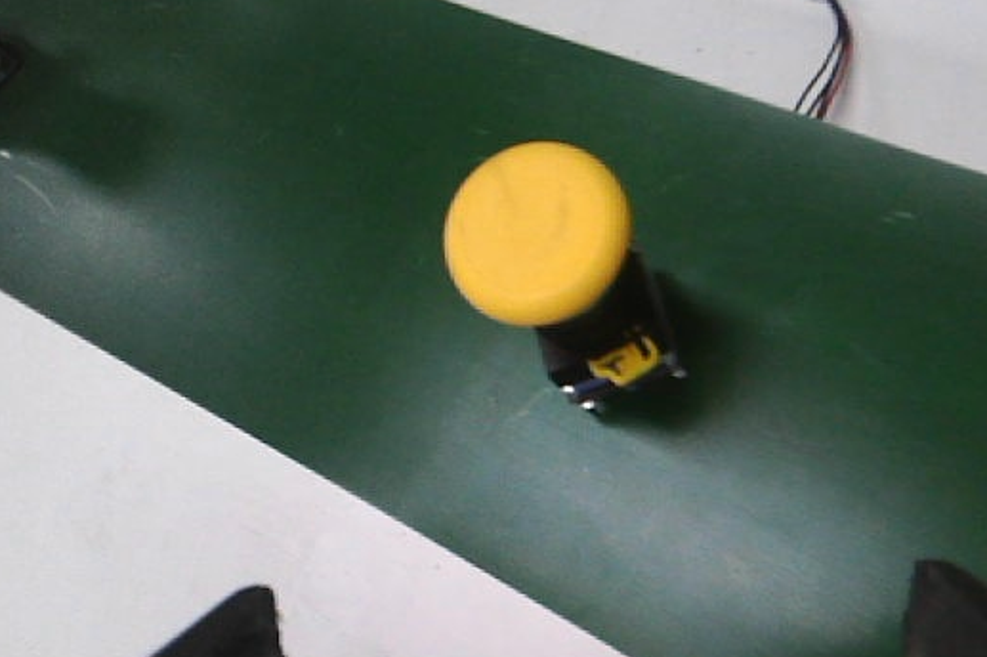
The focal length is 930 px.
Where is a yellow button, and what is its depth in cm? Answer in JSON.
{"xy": [537, 220], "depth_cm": 16.9}
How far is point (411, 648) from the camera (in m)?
0.308
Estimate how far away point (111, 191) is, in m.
0.293
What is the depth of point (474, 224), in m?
0.172
